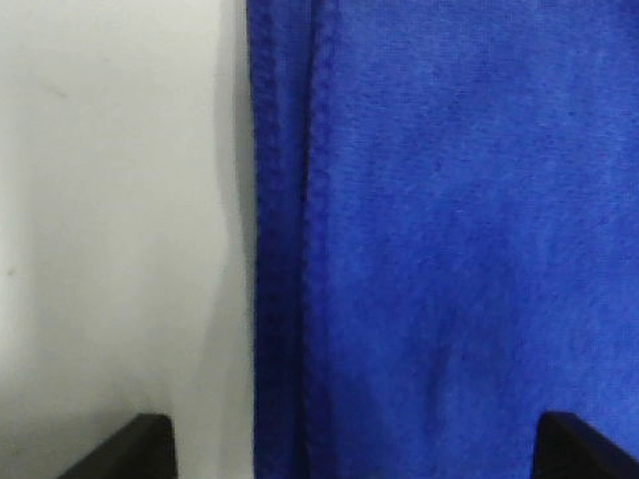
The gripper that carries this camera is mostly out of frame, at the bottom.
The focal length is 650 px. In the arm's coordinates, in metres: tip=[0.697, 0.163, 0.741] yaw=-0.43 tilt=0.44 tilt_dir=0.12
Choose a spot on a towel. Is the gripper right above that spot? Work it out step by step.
Towel: pixel (517, 197)
Going straight down, the gripper lands at: (344, 453)
Offset right in the image ≈ 0.045 m
Offset up in the image ≈ 0.049 m
Image right, in the arm's axes = (cos(yaw), sin(yaw)) = (cos(-0.43), sin(-0.43)) = (0.909, -0.417)
Image up, in the arm's axes = (-sin(yaw), cos(yaw)) = (0.417, 0.909)
Move = offset right × image right + offset up × image up = 0.045 × (0.909, -0.417) + 0.049 × (0.417, 0.909) = (0.061, 0.026) m
Goal = tip + move = (0.697, 0.163) + (0.061, 0.026) = (0.758, 0.189) m
Distance to move = √(0.061² + 0.026²) = 0.066 m
Lined up (within 0.02 m)? 0.066 ≥ 0.02, so no
